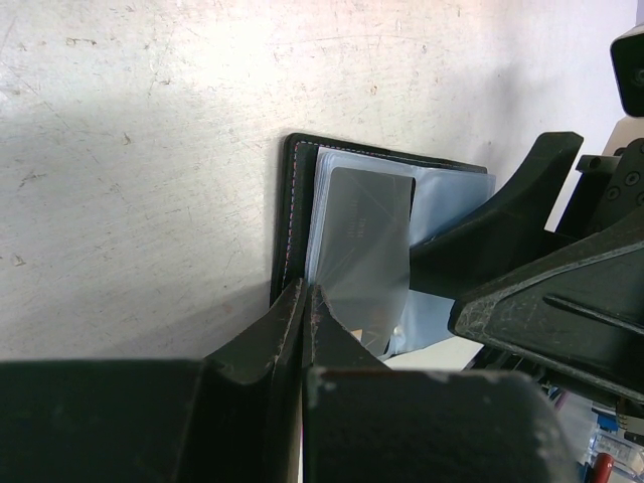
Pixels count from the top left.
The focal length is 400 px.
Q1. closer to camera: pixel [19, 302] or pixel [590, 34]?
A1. Pixel [19, 302]

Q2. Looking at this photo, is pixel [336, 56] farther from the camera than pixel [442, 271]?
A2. No

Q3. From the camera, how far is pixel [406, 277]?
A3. 7.5 inches

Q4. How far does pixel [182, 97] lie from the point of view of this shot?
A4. 4.5 inches

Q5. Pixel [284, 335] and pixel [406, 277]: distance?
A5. 4.4 inches

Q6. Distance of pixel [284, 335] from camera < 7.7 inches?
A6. Yes

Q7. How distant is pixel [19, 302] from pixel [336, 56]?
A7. 5.1 inches

